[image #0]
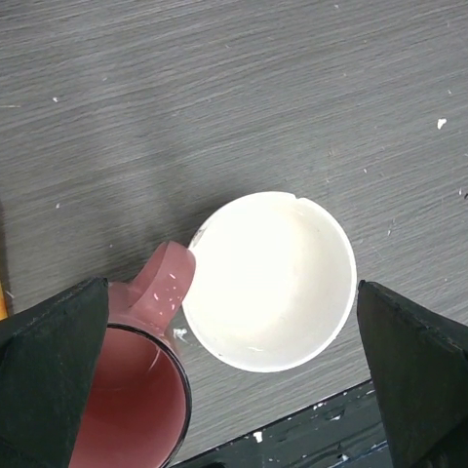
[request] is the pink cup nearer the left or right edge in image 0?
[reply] Left.
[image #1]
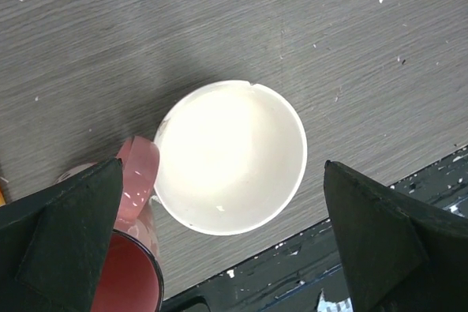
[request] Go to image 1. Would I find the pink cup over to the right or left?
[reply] Left.
